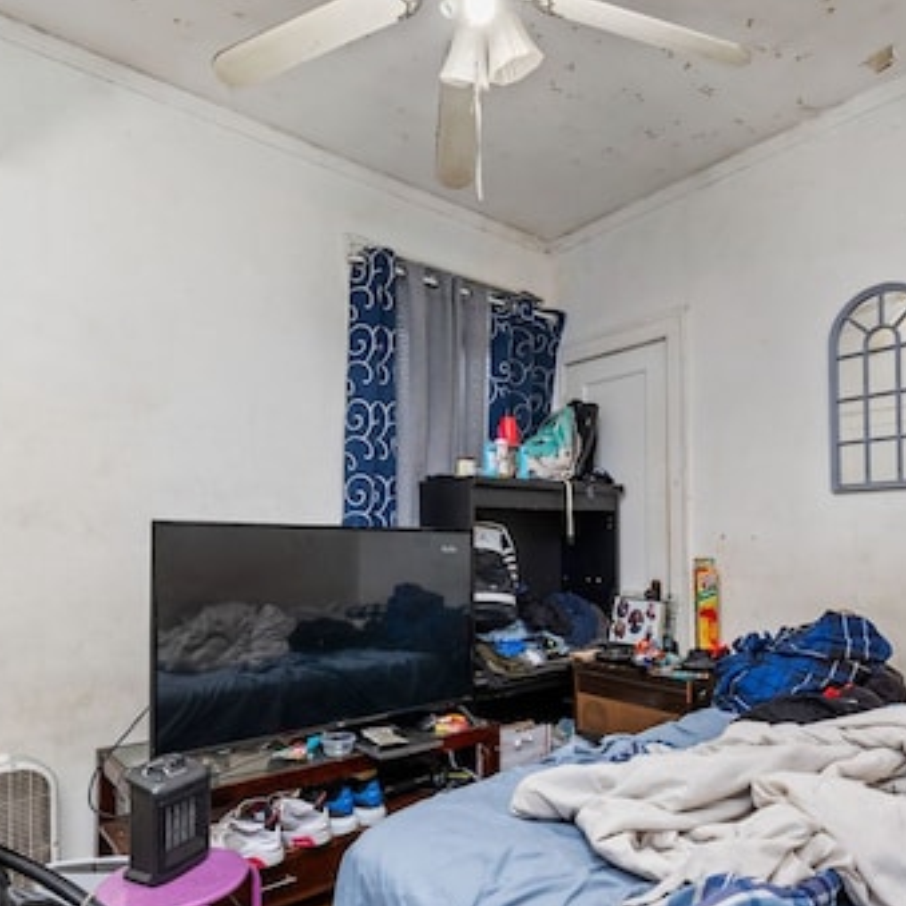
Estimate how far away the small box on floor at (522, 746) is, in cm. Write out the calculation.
Edges: (498, 746), (550, 746)
Physical size across the line of sight ≈ 19.6 cm
Size in pixels = 550 - 498 = 52 px
Focal length ≈ 690 px
Depth = focal length * physical size / size in pixels = 690 * 19.6 / 52 = 260.1 cm
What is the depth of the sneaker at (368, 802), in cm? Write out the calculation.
Edges: (370, 778), (370, 826)
Physical size across the line of sight ≈ 14.4 cm
Size in pixels = 826 - 778 = 48 px
Depth = focal length * physical size / size in pixels = 690 * 14.4 / 48 = 207.0 cm
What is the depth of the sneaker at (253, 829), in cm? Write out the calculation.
Edges: (212, 833), (283, 834)
Physical size across the line of sight ≈ 18.6 cm
Size in pixels = sqrt((283 - 212)^2 + (834 - 833)^2) = 71 px
Depth = focal length * physical size / size in pixels = 690 * 18.6 / 71 = 180.8 cm
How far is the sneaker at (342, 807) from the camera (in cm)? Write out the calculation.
Edges: (338, 789), (346, 834)
Physical size across the line of sight ≈ 13.6 cm
Size in pixels = sqrt((346 - 338)^2 + (834 - 789)^2) = 46 px
Depth = focal length * physical size / size in pixels = 690 * 13.6 / 46 = 204.0 cm
